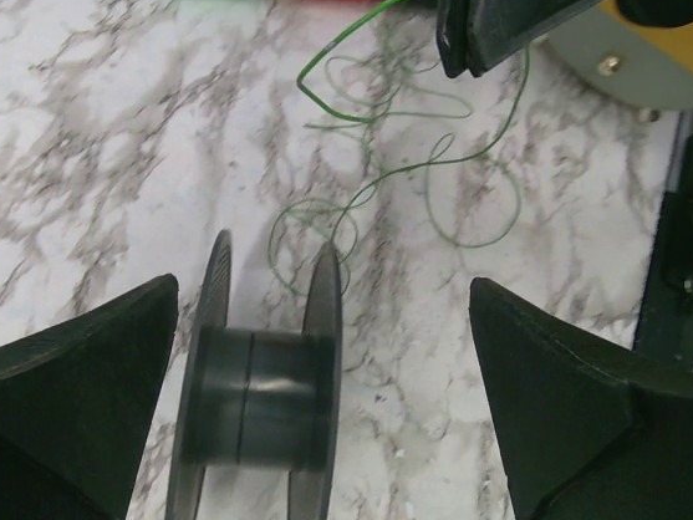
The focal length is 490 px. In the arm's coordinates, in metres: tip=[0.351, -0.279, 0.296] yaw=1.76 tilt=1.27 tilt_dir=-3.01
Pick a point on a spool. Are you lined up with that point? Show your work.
Spool: pixel (254, 383)
Where the gripper would land if it went straight down: (288, 355)
Gap right in the image: about -0.019 m
Gap up in the image: about -0.018 m
Image right, in the arm's axes = (cos(yaw), sin(yaw)) = (cos(1.76), sin(1.76)) = (-0.188, 0.982)
Image up, in the arm's axes = (-sin(yaw), cos(yaw)) = (-0.982, -0.188)
Move = gap right * image right + gap up * image up = -0.019 * (-0.188, 0.982) + (-0.018) * (-0.982, -0.188) = (0.021, -0.015) m
New position = tip + move = (0.351, -0.279) + (0.021, -0.015) = (0.372, -0.294) m
Distance to move = sqrt(0.021^2 + (-0.015)^2) = 0.026 m
Lined up (within 0.02 m)? 0.026 >= 0.02, so no
